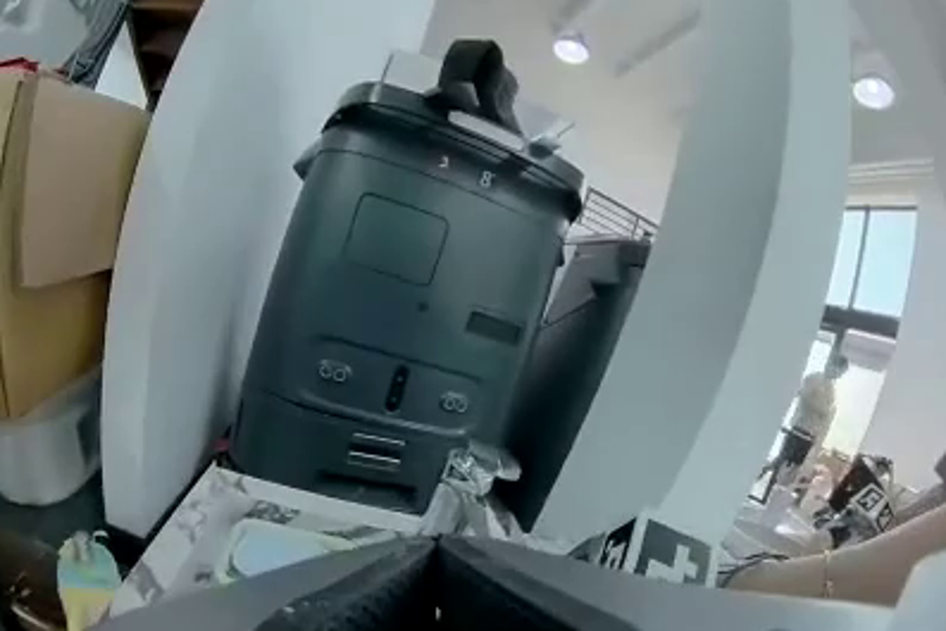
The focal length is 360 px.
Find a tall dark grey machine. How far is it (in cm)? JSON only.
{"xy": [418, 305], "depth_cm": 61.6}
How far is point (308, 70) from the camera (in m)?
0.677
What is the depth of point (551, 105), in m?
4.415
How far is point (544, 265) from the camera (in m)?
0.673
